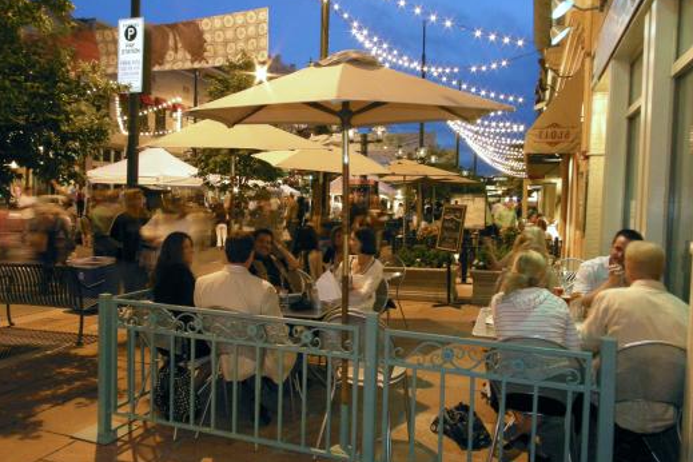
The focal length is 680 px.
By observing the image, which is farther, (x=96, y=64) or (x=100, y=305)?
(x=96, y=64)

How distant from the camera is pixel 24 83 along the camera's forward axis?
5.87m

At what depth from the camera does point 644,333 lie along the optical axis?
3.84m

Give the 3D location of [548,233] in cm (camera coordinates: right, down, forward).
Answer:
(481, 5, 1646)

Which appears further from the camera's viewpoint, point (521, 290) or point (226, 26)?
point (226, 26)

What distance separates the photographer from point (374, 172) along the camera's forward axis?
1006 centimetres

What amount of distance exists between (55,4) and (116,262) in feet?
9.59

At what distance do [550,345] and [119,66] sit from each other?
9.36 m

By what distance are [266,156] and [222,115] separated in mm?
6354

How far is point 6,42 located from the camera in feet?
19.6

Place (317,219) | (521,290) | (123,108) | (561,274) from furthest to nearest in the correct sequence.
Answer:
(123,108), (317,219), (561,274), (521,290)

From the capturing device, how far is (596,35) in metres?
10.9

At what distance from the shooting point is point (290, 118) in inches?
207

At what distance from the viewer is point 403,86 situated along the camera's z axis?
4.11 metres

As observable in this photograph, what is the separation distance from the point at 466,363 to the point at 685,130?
2.77 meters

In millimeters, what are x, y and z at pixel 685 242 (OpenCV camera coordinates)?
(2675, 90, 5471)

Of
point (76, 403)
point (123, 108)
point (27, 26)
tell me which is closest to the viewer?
point (76, 403)

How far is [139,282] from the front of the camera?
805 centimetres

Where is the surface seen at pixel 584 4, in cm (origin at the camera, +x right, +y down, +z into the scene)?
(485, -462, 1411)

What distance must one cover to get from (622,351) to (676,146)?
2.85m

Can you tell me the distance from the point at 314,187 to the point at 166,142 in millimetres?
9803

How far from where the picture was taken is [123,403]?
4.67 metres

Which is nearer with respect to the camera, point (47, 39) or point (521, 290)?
point (521, 290)
